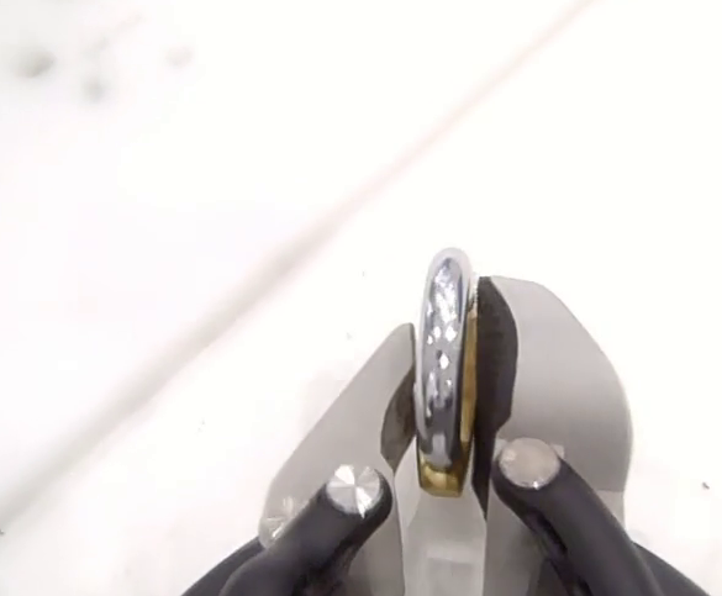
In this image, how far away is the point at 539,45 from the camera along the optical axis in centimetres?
19.1

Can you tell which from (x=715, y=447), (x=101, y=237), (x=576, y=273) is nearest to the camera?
(x=715, y=447)

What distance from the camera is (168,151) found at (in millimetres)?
194

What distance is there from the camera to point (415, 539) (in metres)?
0.141

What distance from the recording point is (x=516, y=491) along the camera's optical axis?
7.1cm

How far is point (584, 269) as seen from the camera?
0.530ft

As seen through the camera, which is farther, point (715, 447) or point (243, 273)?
point (243, 273)

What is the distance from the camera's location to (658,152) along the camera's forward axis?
17.1cm

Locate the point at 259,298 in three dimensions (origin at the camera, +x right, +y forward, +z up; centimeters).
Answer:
(-2.8, 17.1, 0.0)

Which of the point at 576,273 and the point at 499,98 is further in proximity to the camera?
the point at 499,98

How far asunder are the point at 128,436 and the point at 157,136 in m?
0.092

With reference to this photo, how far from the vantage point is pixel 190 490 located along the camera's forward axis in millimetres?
154

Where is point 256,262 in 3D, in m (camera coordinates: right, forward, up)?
(-0.030, 0.176, 0.010)

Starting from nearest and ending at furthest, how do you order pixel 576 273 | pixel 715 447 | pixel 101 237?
pixel 715 447, pixel 576 273, pixel 101 237

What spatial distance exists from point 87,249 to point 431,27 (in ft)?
0.416

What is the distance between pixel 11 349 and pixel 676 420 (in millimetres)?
180

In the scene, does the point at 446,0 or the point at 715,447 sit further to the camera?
the point at 446,0

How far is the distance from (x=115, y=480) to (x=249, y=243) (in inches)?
2.81

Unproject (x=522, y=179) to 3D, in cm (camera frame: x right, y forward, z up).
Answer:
(4.7, 17.5, 3.5)

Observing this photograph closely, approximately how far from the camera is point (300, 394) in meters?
0.159

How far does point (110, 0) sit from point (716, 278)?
218 millimetres

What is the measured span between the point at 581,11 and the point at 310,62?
0.091 m

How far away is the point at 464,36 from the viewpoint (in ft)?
0.644
